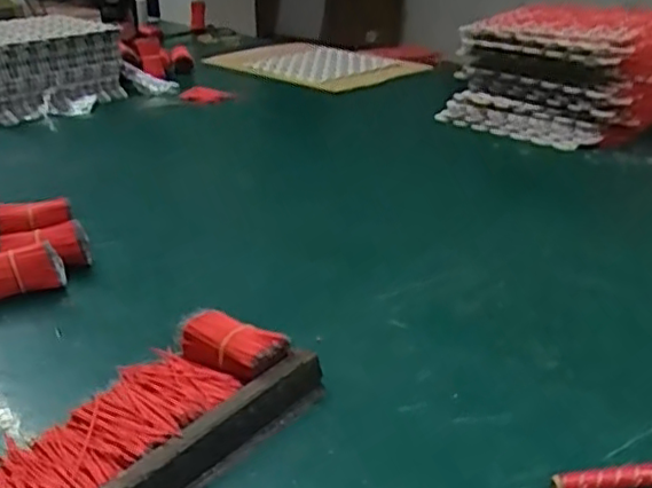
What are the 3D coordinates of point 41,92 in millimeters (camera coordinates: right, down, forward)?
(-431, -230, 1064)

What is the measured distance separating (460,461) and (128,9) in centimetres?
122.2

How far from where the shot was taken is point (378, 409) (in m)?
0.415

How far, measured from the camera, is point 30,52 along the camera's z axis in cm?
107.2

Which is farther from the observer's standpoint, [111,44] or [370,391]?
[111,44]

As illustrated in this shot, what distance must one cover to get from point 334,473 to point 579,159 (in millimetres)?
604

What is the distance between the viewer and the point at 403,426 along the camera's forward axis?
0.402 meters

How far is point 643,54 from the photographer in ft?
2.787

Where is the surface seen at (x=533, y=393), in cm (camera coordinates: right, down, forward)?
(12.9, 9.3, 42.8)

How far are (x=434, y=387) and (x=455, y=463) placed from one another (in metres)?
0.067

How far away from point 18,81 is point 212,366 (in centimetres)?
78.6

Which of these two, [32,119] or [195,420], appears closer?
[195,420]

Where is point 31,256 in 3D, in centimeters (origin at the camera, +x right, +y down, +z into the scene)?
(-23.3, 1.0, 55.1)

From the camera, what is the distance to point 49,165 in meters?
0.882

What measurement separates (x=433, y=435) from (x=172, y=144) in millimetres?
686

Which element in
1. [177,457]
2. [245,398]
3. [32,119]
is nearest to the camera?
[177,457]

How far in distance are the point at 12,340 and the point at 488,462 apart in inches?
13.59

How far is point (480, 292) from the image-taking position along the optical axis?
1.797ft

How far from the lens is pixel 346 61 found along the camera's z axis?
133.8cm

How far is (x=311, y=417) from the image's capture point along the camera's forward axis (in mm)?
412

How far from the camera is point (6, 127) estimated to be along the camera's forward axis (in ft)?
3.403

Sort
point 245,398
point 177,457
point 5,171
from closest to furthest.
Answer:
point 177,457
point 245,398
point 5,171

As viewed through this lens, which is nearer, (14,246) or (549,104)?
(14,246)
